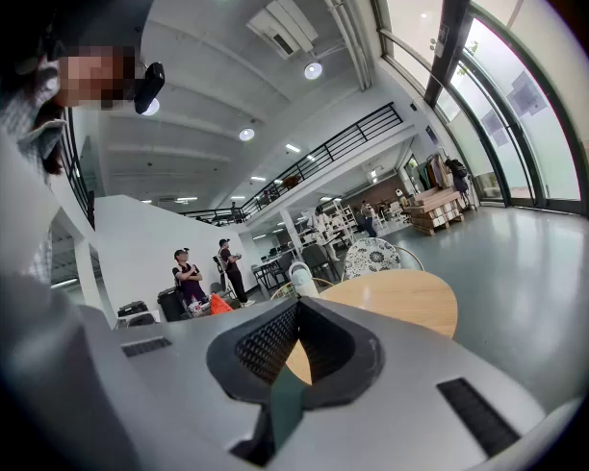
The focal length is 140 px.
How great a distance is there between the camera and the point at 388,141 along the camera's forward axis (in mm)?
3218

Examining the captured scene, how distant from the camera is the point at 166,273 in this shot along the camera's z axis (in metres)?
2.636

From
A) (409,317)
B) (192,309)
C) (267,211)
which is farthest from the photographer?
(267,211)

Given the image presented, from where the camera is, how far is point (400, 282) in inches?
18.60

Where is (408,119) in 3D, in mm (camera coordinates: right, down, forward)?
(3019, -3058, 2565)

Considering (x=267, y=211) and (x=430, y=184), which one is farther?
(x=267, y=211)

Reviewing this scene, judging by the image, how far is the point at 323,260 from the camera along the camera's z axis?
2.503 m

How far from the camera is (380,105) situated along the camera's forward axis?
3.014 m

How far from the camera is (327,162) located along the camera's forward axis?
14.910 ft

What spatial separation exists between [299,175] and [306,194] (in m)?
1.027

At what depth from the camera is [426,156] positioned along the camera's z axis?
275.4cm

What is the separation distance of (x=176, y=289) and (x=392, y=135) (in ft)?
19.643

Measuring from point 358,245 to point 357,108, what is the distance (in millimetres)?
4931

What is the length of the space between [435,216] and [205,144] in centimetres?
655.6

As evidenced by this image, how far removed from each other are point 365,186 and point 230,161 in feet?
18.848

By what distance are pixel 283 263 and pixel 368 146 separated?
4.082 m

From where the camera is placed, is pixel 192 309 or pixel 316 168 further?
pixel 316 168

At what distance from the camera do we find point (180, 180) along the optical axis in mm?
4671

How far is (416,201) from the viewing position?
2.450m

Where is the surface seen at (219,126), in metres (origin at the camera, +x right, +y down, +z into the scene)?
(-2.431, -3.472, 3.702)

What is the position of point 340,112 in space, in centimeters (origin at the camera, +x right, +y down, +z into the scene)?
(145.7, -395.8, 369.4)

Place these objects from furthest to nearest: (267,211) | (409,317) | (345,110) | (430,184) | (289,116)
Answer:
(267,211)
(289,116)
(345,110)
(430,184)
(409,317)

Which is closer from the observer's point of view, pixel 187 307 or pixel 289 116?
pixel 187 307
